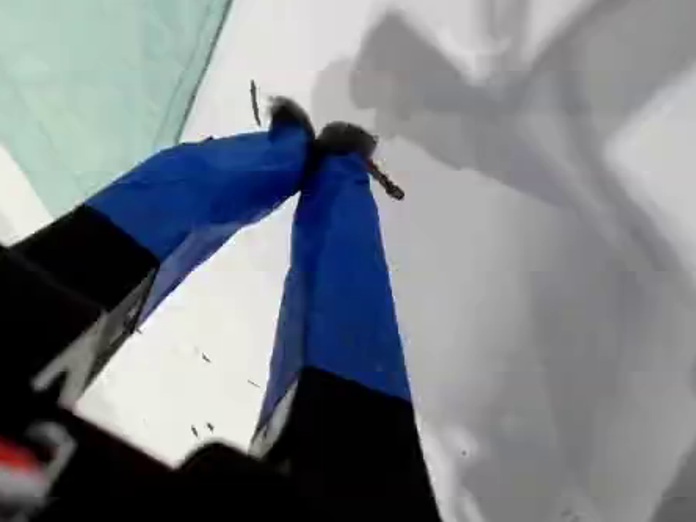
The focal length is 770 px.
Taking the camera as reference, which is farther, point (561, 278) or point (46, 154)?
point (46, 154)

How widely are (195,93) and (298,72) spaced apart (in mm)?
48

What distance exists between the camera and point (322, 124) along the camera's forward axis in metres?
0.22

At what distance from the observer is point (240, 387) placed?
280mm

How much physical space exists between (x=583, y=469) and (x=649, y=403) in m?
0.03

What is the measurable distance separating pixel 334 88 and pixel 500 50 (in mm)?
53

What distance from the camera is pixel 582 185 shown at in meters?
0.18

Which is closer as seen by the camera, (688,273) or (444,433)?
(688,273)

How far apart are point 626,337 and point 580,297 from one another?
0.01 m

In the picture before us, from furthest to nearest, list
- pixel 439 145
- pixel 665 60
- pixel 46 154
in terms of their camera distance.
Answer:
pixel 46 154
pixel 439 145
pixel 665 60

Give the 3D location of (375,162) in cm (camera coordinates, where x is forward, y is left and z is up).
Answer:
(21.4, -0.8, 2.8)

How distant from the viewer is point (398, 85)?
0.20m

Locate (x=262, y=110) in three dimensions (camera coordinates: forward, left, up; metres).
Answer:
(0.237, 0.027, 0.047)

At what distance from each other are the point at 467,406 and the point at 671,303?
0.07 metres

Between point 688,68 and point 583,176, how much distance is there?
0.103 feet

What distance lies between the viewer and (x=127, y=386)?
0.33 metres

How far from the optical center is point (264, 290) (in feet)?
0.85

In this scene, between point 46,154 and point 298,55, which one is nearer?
point 298,55

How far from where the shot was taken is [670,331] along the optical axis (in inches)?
6.86

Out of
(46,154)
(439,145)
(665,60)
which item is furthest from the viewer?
(46,154)

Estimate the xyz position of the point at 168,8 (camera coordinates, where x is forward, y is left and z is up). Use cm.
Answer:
(24.6, 5.9, 8.3)

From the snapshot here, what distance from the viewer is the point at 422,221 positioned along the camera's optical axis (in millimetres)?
209

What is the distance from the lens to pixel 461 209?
200 millimetres
